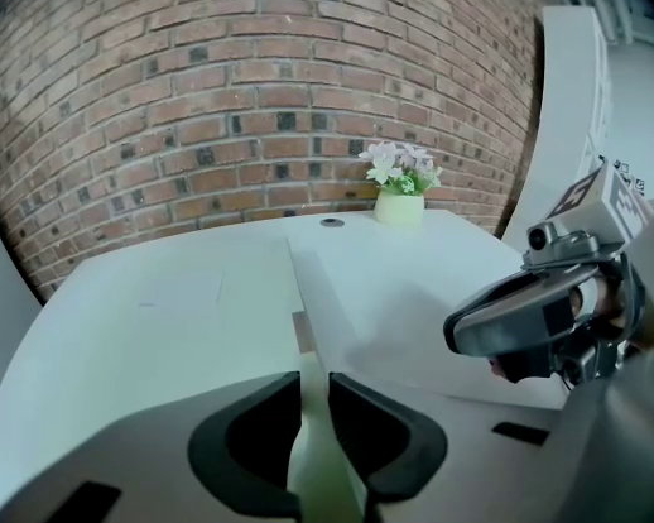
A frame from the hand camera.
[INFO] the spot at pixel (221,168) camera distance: 39 cm.
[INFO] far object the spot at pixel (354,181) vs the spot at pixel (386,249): The spot at pixel (354,181).
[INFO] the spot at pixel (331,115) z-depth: 41 cm.
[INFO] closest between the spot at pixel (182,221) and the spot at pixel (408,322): The spot at pixel (408,322).
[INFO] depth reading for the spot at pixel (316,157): 45 cm.
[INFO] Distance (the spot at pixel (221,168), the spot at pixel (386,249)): 41 cm.
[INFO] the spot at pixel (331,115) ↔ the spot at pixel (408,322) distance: 48 cm.
